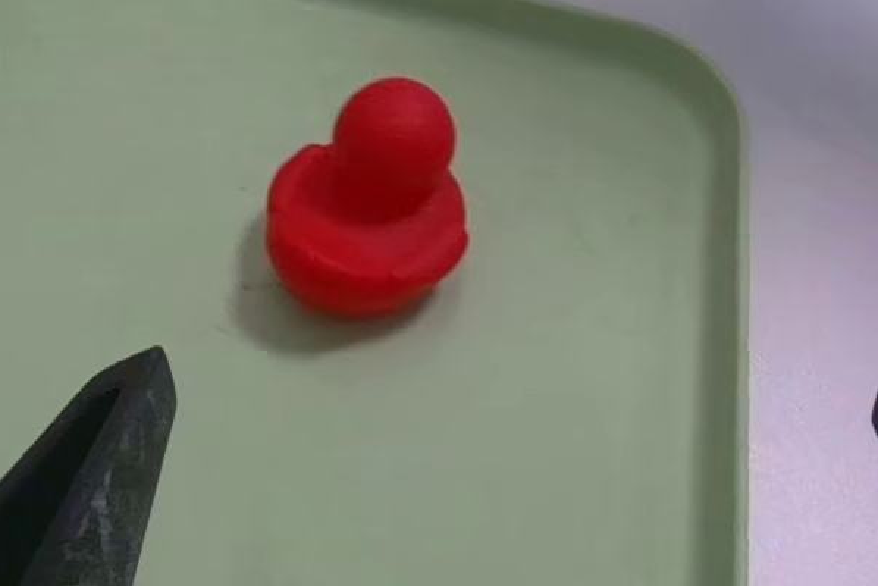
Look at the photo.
Prompt: The red rubber duck at <367, 213>: how wide (inches)?
Response: 1.9 inches.

